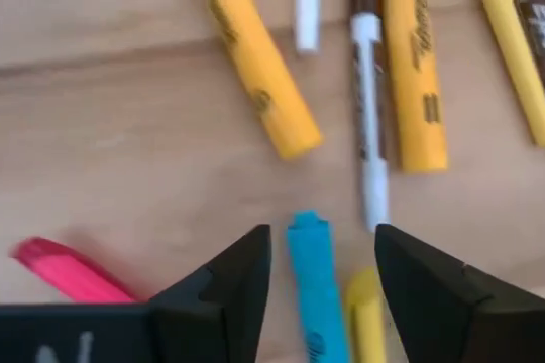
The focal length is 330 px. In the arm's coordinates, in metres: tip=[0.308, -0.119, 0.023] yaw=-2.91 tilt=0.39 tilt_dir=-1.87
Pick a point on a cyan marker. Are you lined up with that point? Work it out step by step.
Cyan marker: at (312, 277)
Spot straight below the gripper: (312, 232)
Gap right in the picture ≈ 0.000 m
Gap up in the picture ≈ -0.018 m
Picture right, in the arm's axes = (cos(yaw), sin(yaw)) = (cos(-2.91), sin(-2.91)) = (-0.973, -0.230)
Picture up, in the arm's axes = (-sin(yaw), cos(yaw)) = (0.230, -0.973)
Move = gap right × picture right + gap up × picture up = 0.000 × (-0.973, -0.230) + (-0.018) × (0.230, -0.973) = (-0.004, 0.018) m
Goal = tip + move = (0.308, -0.119) + (-0.004, 0.018) = (0.304, -0.101) m
Distance to move = √((-0.004)² + 0.018²) = 0.018 m
Lined up (within 0.02 m)? 0.018 < 0.02, so yes
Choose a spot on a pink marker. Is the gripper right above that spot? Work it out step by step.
Pink marker: at (67, 269)
Spot straight below the gripper: (312, 232)
Gap right in the picture ≈ -0.092 m
Gap up in the picture ≈ -0.013 m
Picture right, in the arm's axes = (cos(yaw), sin(yaw)) = (cos(-2.91), sin(-2.91)) = (-0.973, -0.230)
Picture up, in the arm's axes = (-sin(yaw), cos(yaw)) = (0.230, -0.973)
Move = gap right × picture right + gap up × picture up = -0.092 × (-0.973, -0.230) + (-0.013) × (0.230, -0.973) = (0.087, 0.034) m
Goal = tip + move = (0.308, -0.119) + (0.087, 0.034) = (0.395, -0.085) m
Distance to move = √(0.087² + 0.034²) = 0.093 m
Lined up (within 0.02 m)? 0.093 ≥ 0.02, so no
